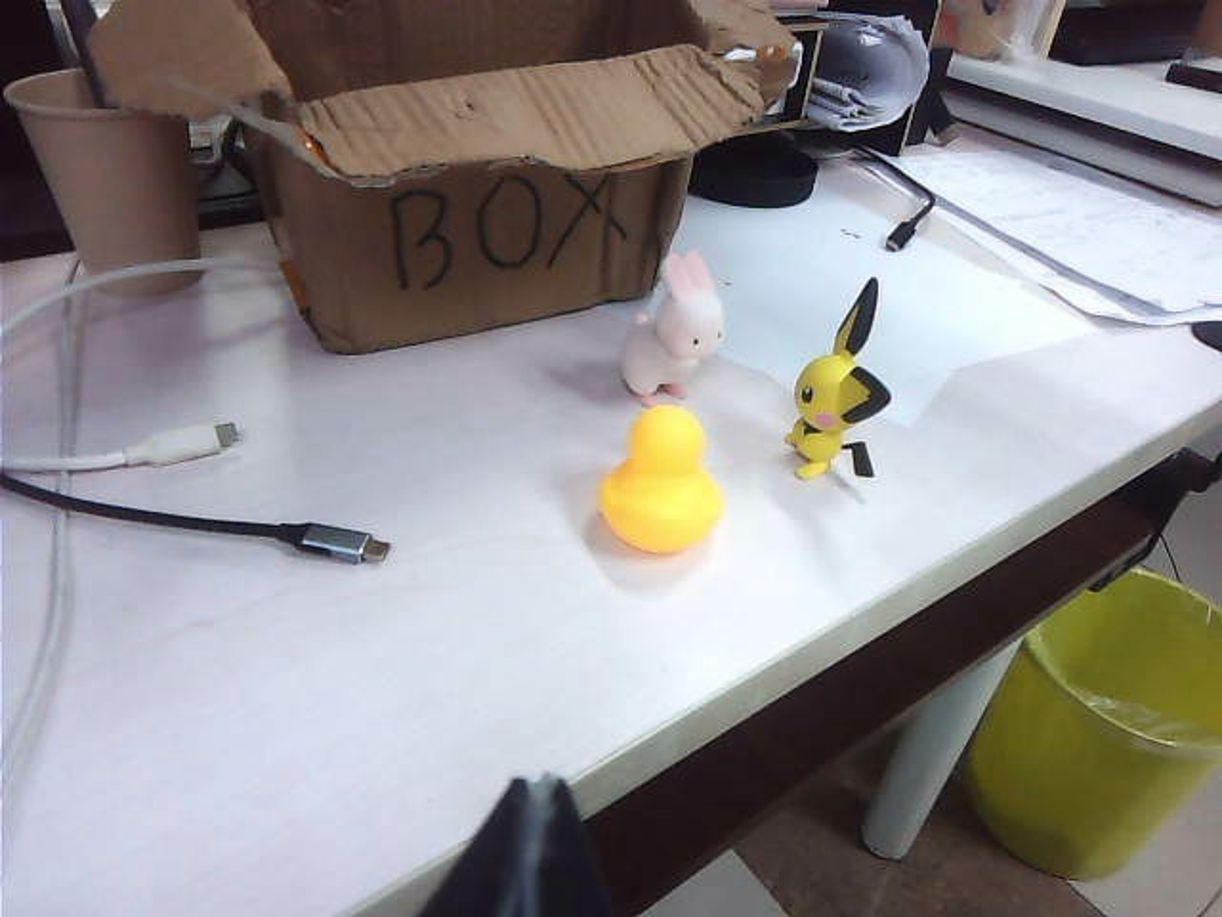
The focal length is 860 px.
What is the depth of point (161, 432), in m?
0.344
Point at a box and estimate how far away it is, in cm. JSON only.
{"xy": [478, 161], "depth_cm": 29.0}
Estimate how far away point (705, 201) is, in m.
0.614
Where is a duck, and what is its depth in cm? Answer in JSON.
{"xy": [659, 501], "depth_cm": 29.7}
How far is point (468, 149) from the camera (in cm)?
29.0
